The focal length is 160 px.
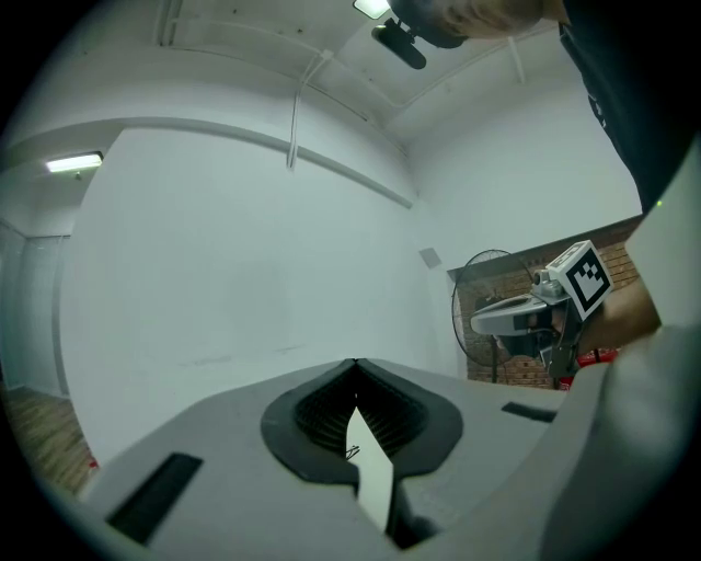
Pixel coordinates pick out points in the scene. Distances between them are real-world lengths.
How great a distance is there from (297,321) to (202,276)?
0.425 m

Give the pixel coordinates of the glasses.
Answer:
(351, 450)

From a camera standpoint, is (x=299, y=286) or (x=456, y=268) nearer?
(x=299, y=286)

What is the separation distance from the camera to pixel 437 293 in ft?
4.900

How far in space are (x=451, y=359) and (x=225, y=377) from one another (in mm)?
1702

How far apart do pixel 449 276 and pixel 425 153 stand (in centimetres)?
148.8

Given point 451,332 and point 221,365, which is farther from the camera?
point 451,332

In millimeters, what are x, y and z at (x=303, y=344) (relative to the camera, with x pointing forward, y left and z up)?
(691, 210, -296)

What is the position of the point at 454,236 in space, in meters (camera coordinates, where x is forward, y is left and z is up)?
(1.408, -0.978, 0.401)

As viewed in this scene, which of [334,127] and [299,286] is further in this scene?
[334,127]

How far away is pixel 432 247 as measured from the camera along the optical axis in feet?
4.803

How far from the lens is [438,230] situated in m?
1.517

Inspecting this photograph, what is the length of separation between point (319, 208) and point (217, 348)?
2.728 ft

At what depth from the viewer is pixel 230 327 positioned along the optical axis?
20.74 inches

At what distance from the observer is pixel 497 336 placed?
179mm

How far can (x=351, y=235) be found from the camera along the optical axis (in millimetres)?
1005

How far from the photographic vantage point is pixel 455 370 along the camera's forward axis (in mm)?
1290

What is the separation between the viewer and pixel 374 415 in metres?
0.085
